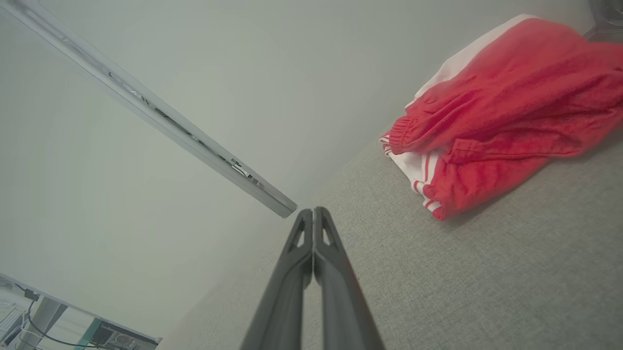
Prompt: Distance of the spot at pixel x=417, y=228 from camera < 0.1 metres? Return a boolean.
Response: False

Prompt: Is it the spot at pixel x=537, y=143 or the spot at pixel x=480, y=316 that's farther from the camera?
Response: spot at pixel x=537, y=143

Prompt: What distance separates the spot at pixel x=264, y=96 from the spot at pixel x=480, y=316 (m)? Just the number.
Response: 0.651

Prompt: What depth does the camera see the spot at pixel x=302, y=58 at (m)? Just the number.
Response: 0.607

Prompt: distance from camera to the spot at pixel x=264, y=96 (m)? Just the number.
Response: 0.649

Prompt: What's the camera depth reading for the spot at pixel x=351, y=61 (m)? Just the number.
Response: 0.610

Prompt: Compute the depth of the spot at pixel x=174, y=100 in camera coordinates. Report lengths in m. Just the number.
Response: 0.651

Prompt: Next, the distance between the spot at pixel x=302, y=58 and the spot at pixel x=537, y=143. Report lengths in m. Just the number.
Response: 0.551

